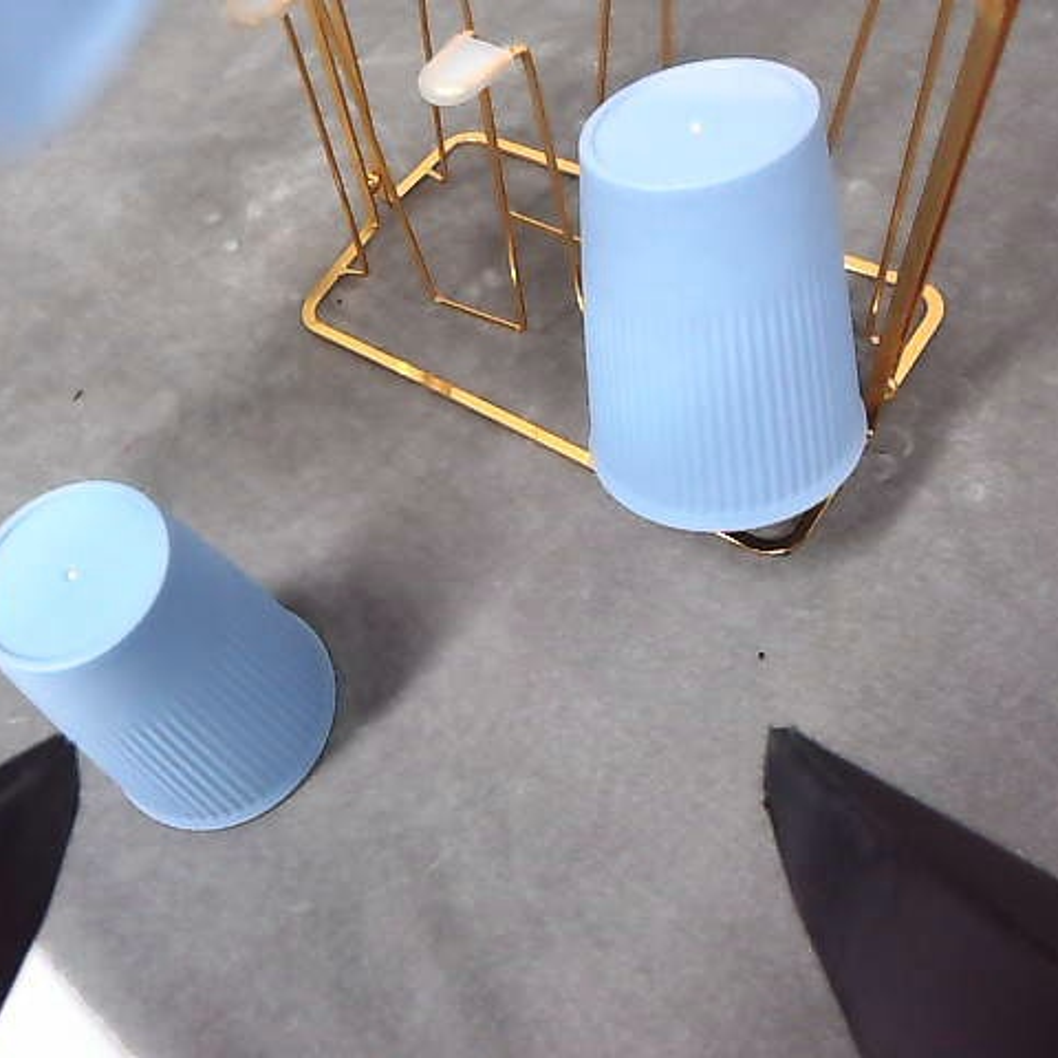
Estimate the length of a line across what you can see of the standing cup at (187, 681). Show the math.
Real size ≈ 12.5 cm
Edges: (15, 514), (296, 788)
Size in pixels = √((296 - 15)² + (788 - 514)²) = 392 px
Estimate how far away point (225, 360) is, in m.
0.432
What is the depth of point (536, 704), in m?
0.327
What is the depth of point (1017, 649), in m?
0.304
